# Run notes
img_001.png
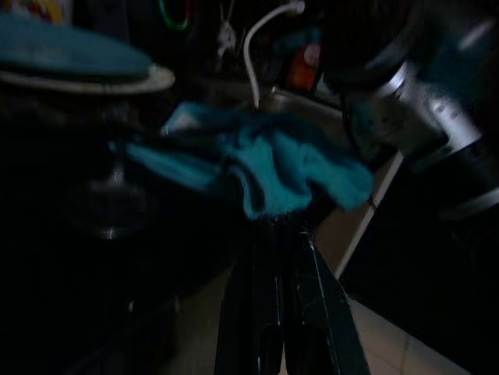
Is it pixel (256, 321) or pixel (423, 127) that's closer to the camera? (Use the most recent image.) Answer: The closer one is pixel (256, 321).
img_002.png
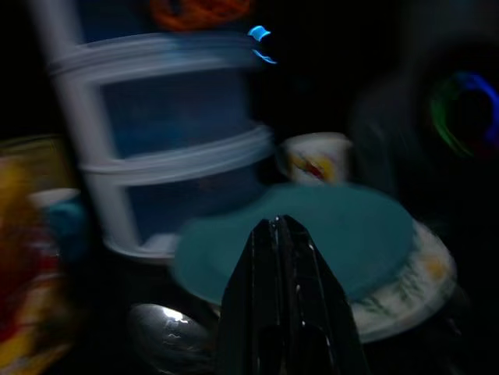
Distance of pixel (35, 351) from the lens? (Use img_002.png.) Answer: 8.5 in.
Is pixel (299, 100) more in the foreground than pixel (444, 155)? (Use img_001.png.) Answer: No.
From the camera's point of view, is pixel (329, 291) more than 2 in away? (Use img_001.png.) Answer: Yes.
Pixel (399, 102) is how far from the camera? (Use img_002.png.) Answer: 12.6 in, roughly.
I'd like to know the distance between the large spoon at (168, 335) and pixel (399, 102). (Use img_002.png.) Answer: It's about 11.7 in.
